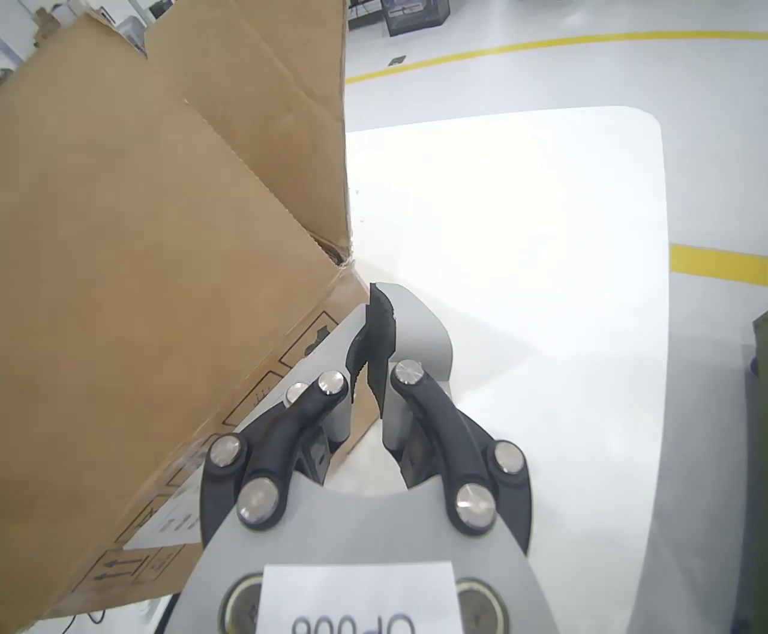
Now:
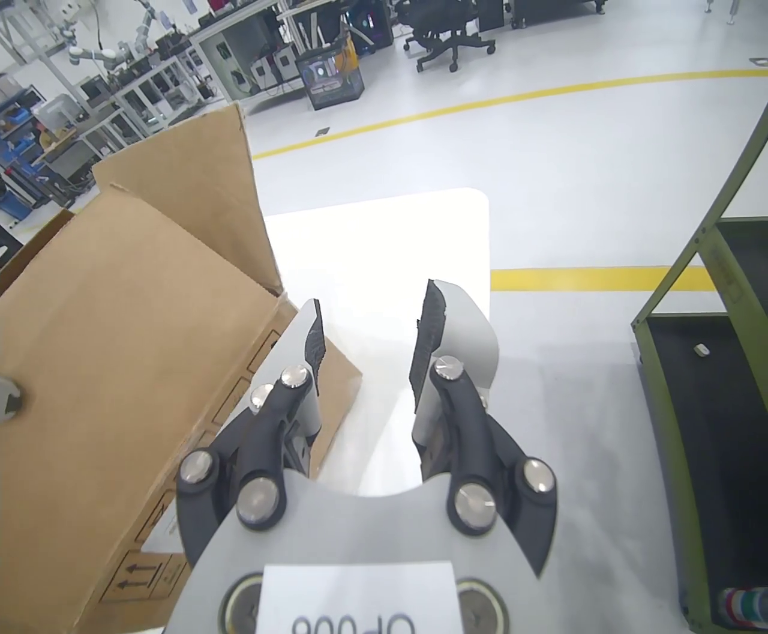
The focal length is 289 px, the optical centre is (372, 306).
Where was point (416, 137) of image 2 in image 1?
[507, 72]
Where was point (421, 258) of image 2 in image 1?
[562, 188]
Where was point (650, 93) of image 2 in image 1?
out of view
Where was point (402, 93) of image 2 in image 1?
[493, 20]
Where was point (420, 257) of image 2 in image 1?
[562, 187]
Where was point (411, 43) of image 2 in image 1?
out of view
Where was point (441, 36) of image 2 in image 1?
out of view
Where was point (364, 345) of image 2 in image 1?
[479, 291]
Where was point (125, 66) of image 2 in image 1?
out of view
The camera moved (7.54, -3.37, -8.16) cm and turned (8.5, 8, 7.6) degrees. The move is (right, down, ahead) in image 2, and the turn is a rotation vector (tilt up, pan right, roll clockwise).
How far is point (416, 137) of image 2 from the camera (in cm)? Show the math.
Match in image 1: (507, 72)
Lens distortion: too large to triangulate
Estimated depth ≈ 181.8 cm
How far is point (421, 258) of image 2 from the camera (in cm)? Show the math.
Match in image 1: (562, 188)
Lens distortion: too large to triangulate
Estimated depth ≈ 42.2 cm
